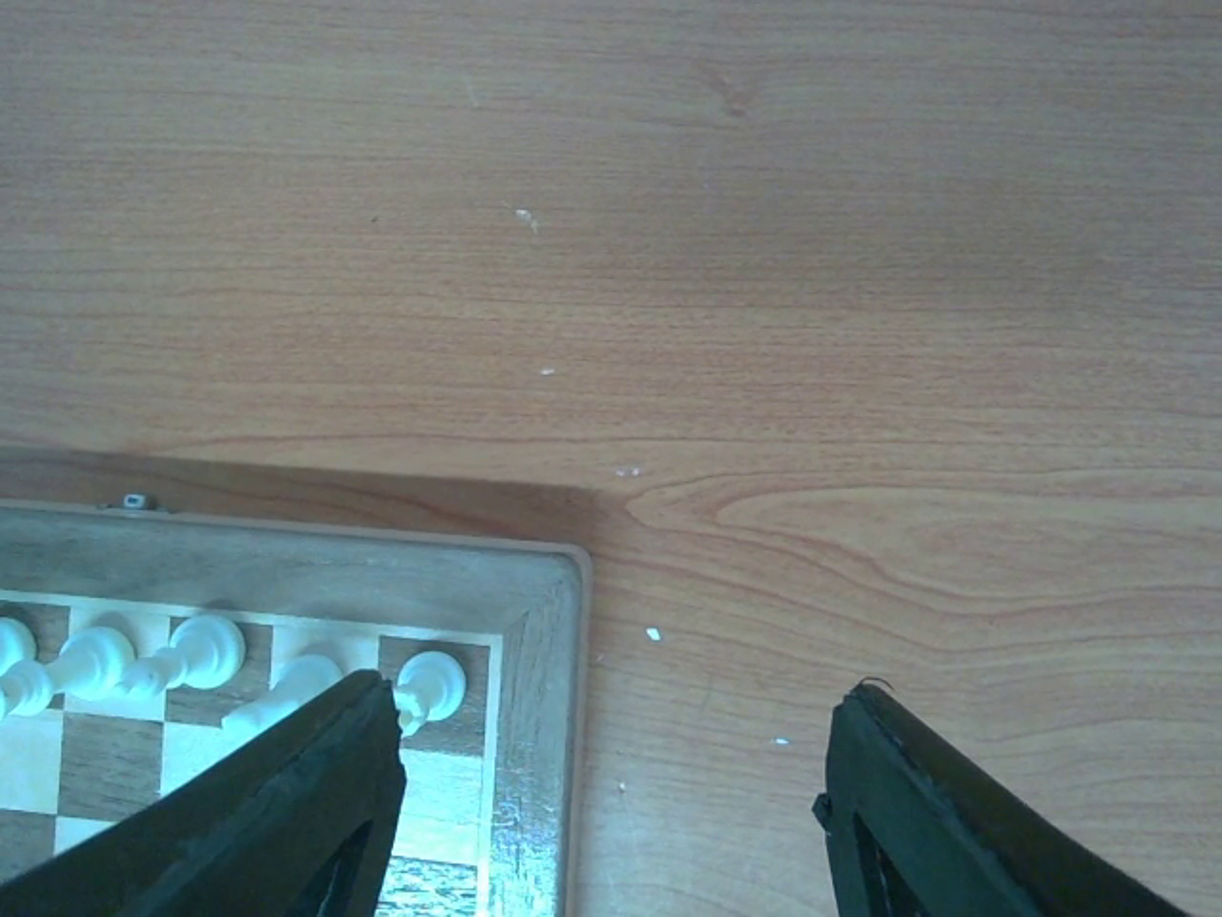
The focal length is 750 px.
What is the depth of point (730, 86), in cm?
21.6
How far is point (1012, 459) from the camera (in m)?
0.208
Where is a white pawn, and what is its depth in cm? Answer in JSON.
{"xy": [205, 654], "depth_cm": 19.5}
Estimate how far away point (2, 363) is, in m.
0.239
